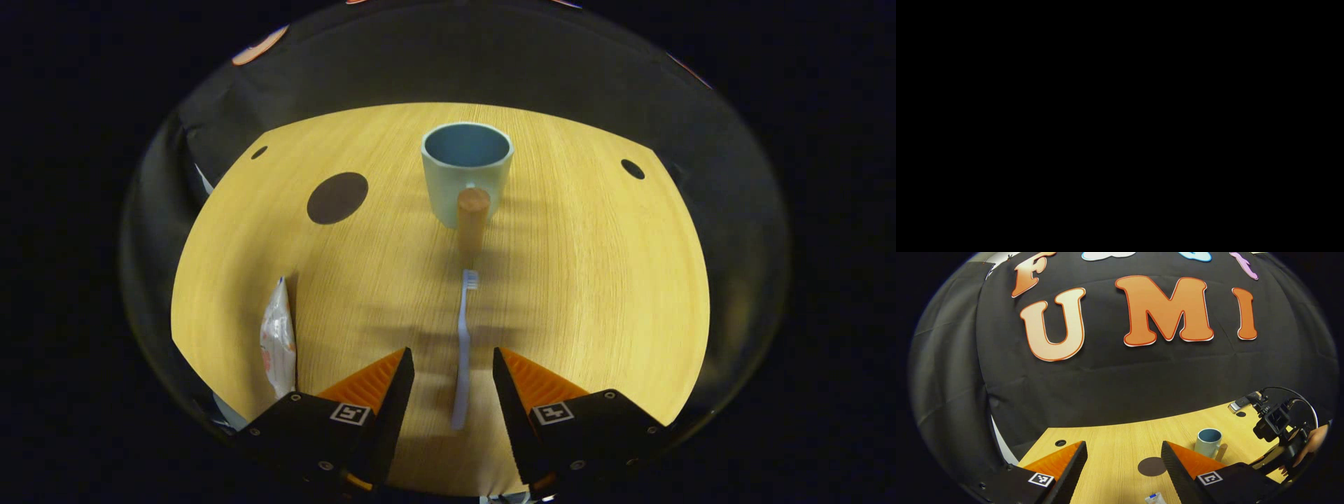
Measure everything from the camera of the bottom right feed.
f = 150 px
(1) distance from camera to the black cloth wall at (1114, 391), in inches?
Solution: About 23.9 in.
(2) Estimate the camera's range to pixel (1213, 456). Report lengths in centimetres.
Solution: It's about 30.9 cm away.
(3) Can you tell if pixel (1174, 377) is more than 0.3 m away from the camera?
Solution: Yes.
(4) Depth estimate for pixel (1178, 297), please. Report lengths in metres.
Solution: About 0.460 m from the camera.
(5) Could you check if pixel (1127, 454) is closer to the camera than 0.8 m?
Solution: Yes.
